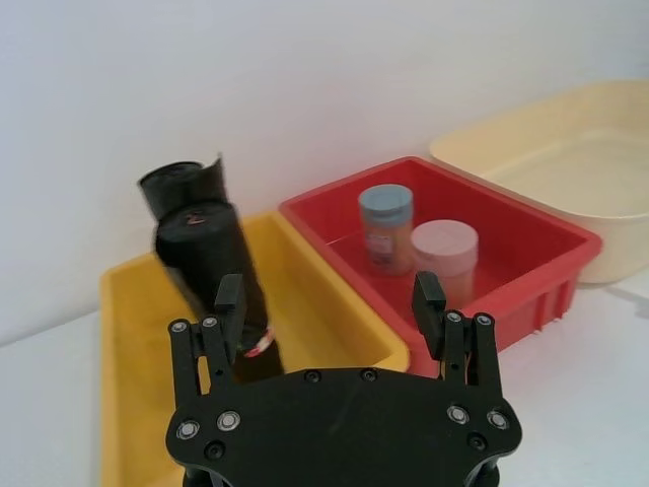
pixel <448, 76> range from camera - 20 in.
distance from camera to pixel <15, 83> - 13 in.
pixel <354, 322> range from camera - 11 in.
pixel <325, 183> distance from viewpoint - 20 in.
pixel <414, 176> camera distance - 18 in.
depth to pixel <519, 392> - 12 in.
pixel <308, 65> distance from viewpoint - 17 in.
